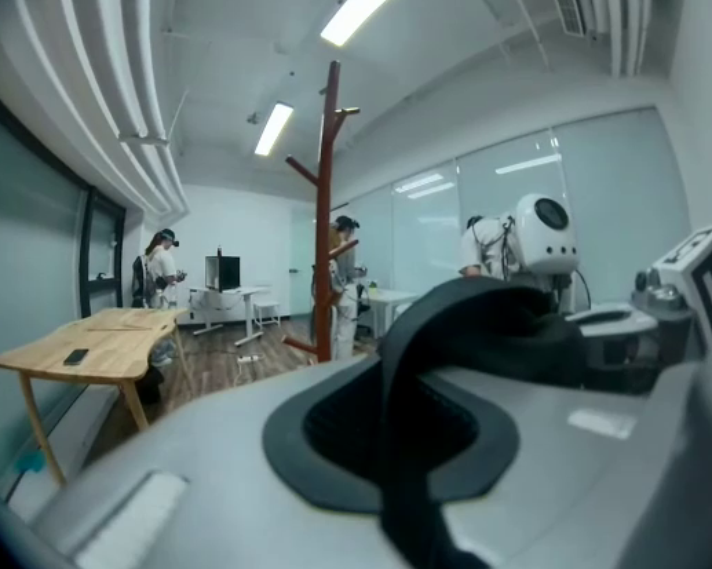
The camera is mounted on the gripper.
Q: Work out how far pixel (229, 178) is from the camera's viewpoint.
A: About 346.9 cm
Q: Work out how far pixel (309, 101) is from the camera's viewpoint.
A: About 230.8 cm
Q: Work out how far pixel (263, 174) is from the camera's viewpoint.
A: About 383.7 cm
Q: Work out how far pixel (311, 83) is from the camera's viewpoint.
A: About 196.9 cm
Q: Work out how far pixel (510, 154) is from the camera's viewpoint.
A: About 158.1 cm
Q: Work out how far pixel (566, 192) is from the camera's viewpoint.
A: About 121.3 cm
